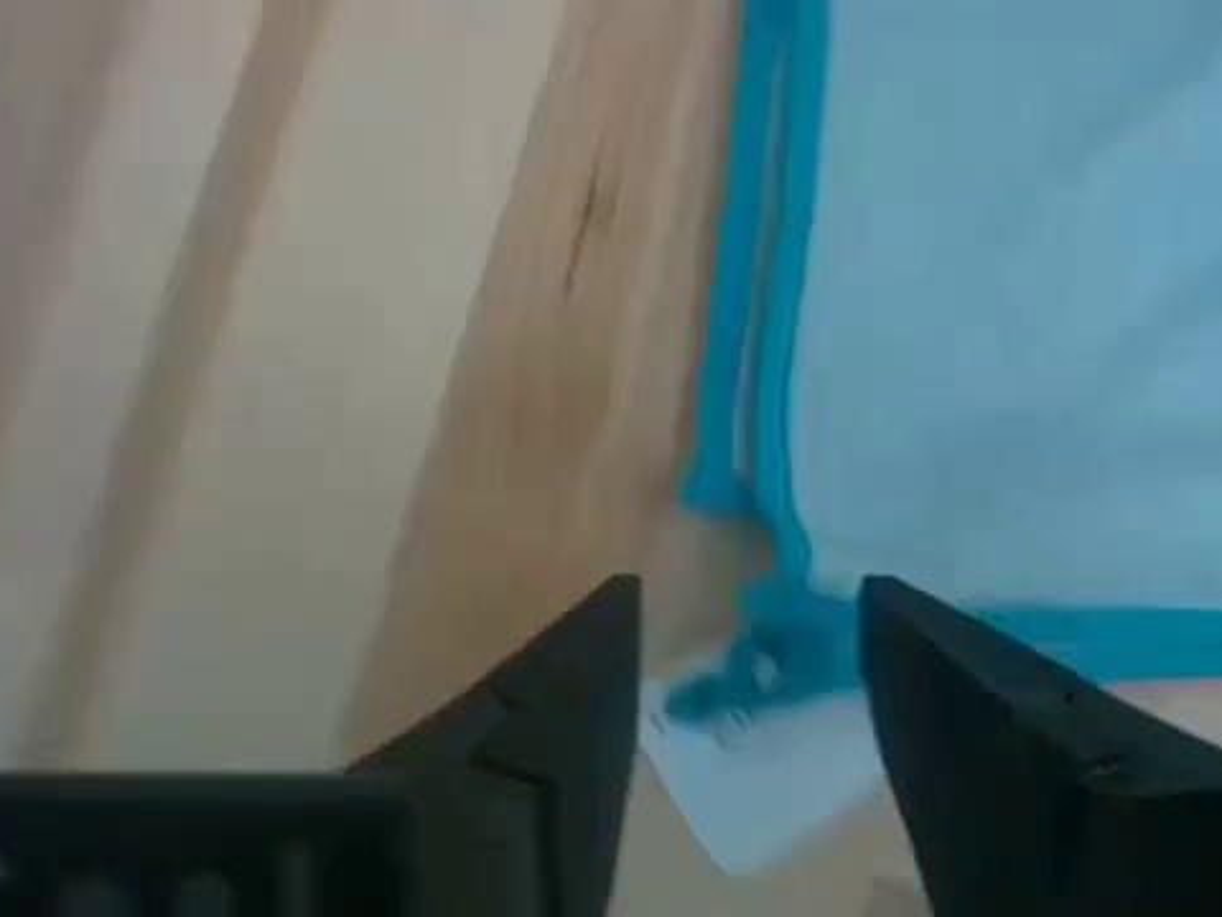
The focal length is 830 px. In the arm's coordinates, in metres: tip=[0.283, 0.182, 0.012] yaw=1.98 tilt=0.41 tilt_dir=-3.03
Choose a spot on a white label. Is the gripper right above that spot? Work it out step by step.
White label: at (734, 727)
Going straight down, the gripper lands at: (719, 582)
Gap right in the picture: about 0.002 m
Gap up in the picture: about -0.024 m
Picture right, in the arm's axes = (cos(yaw), sin(yaw)) = (cos(1.98), sin(1.98)) = (-0.398, 0.917)
Picture up, in the arm's axes = (-sin(yaw), cos(yaw)) = (-0.917, -0.398)
Move = gap right * picture right + gap up * picture up = 0.002 * (-0.398, 0.917) + (-0.024) * (-0.917, -0.398) = (0.021, 0.011) m
Goal = tip + move = (0.283, 0.182) + (0.021, 0.011) = (0.304, 0.193) m
Length of the move = sqrt(0.021^2 + 0.011^2) = 0.024 m
Lined up (within 0.02 m)? 0.024 >= 0.02, so no
